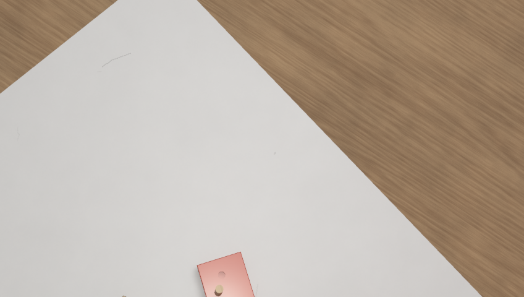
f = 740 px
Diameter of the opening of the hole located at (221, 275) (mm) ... 6 mm
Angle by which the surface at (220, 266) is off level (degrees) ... 0 deg
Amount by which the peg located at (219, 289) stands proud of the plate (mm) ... 57 mm
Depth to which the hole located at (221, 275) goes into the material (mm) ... 4 mm
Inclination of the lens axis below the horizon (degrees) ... 76 deg
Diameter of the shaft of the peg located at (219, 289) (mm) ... 6 mm
